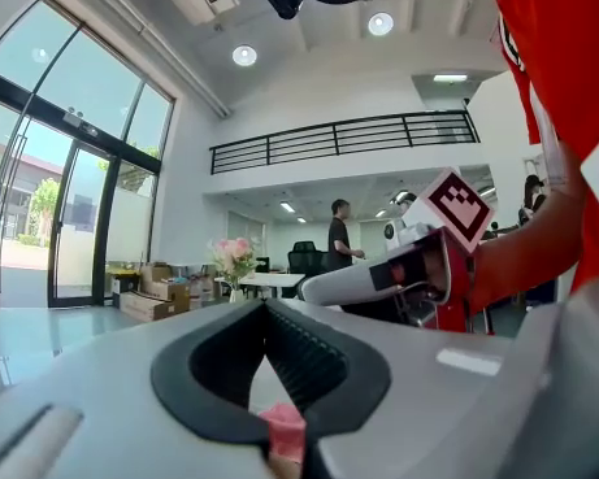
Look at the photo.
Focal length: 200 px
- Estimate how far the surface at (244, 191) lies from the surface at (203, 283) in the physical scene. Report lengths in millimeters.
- about 2221 mm
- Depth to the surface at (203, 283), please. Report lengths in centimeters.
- about 343.9 cm
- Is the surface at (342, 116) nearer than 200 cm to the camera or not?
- no
